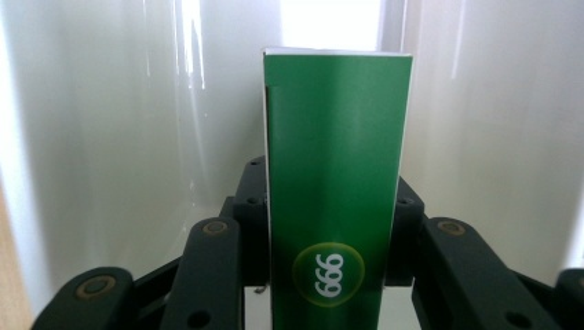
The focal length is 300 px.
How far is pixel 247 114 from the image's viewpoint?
201 mm

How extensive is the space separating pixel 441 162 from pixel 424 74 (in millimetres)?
66

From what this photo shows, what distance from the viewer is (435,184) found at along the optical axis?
0.744 feet

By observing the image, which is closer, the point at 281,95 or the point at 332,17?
the point at 281,95

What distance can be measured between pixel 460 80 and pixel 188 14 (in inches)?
7.34

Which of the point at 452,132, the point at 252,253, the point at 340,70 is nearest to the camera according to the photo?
the point at 340,70

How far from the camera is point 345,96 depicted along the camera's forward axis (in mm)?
63

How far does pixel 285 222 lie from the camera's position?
7.2 centimetres

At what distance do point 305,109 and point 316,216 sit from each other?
0.026 meters

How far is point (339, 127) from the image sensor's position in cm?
6.5

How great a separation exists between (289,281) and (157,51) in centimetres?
16.8

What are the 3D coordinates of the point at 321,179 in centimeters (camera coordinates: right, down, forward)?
(0.7, 0.3, 6.9)

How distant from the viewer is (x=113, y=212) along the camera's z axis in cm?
20.5

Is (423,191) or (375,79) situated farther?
(423,191)

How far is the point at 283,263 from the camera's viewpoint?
76 mm

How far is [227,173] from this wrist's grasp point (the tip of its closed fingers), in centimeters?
11.0

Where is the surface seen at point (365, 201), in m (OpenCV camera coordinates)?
(0.018, 0.009, 0.071)

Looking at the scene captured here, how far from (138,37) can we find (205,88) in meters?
0.049

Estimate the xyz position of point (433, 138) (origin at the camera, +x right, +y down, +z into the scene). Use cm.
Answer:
(10.3, -1.9, 21.8)

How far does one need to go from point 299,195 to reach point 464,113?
194 mm

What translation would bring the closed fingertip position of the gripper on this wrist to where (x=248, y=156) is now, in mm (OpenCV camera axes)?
(-38, -13, 95)

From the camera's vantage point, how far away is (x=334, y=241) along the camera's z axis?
0.073 meters

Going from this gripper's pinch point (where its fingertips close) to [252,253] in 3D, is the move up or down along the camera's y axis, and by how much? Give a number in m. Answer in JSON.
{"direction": "down", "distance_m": 0.018}

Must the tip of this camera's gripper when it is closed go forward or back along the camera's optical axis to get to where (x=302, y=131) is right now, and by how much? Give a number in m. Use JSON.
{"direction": "back", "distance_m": 0.047}

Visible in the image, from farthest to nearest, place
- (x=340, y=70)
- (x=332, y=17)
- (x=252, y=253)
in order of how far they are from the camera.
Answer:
(x=332, y=17), (x=252, y=253), (x=340, y=70)

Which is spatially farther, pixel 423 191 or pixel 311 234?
pixel 423 191

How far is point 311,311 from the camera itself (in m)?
0.079
